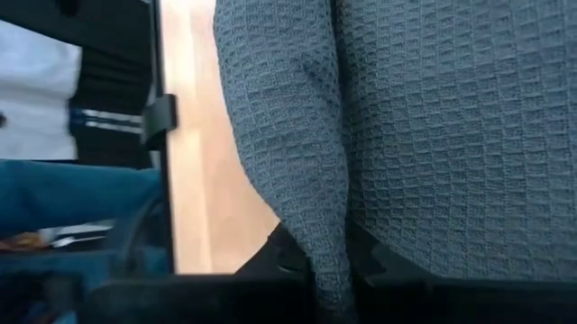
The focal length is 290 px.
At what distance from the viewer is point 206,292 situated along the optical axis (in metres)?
0.04

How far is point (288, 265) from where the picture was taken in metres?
0.06

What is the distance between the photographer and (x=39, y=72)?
1708 millimetres

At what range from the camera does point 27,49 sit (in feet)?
5.35

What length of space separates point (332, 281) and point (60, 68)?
228.9cm

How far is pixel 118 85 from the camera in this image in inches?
81.26

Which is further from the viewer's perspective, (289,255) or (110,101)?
(110,101)

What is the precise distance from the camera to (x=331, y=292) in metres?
0.07

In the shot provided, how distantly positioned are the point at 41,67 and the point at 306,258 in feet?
7.45

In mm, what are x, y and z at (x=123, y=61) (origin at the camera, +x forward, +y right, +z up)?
(2005, -1142, 712)

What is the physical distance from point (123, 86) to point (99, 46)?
0.995 ft

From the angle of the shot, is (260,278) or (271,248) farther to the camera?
(271,248)

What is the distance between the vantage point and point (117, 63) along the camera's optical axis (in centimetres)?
198.8

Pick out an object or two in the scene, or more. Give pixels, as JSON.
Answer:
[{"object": "towel", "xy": [326, 229]}]

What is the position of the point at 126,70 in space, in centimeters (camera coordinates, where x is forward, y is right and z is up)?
(204.8, -114.0, 66.3)

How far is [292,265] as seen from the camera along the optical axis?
6.1cm

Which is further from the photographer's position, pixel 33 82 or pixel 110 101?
pixel 110 101

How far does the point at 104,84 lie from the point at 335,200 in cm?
237.9
